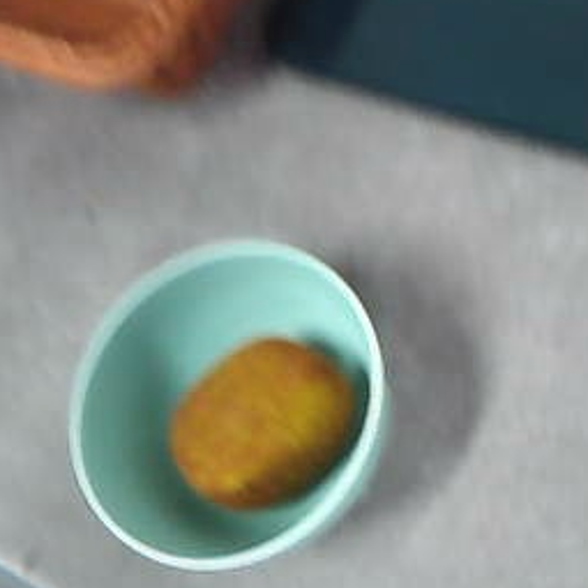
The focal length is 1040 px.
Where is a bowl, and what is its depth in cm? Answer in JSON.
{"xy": [215, 298], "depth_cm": 40.6}
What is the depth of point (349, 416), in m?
0.384
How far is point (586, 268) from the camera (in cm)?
39.9
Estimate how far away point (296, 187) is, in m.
0.452
